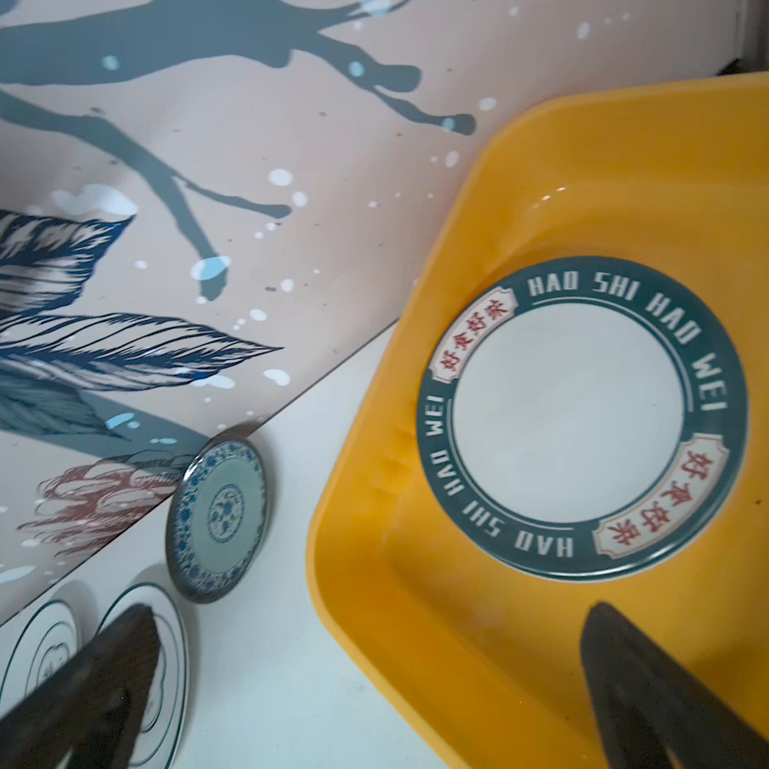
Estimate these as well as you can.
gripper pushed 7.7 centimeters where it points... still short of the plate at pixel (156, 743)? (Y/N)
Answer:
Y
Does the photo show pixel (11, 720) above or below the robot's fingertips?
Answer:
below
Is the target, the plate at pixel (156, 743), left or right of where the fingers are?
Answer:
left
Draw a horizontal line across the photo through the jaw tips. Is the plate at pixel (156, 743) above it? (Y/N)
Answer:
N
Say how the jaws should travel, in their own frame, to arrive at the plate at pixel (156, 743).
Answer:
left: 19.0 centimeters, down: 36.2 centimeters, forward: 14.9 centimeters
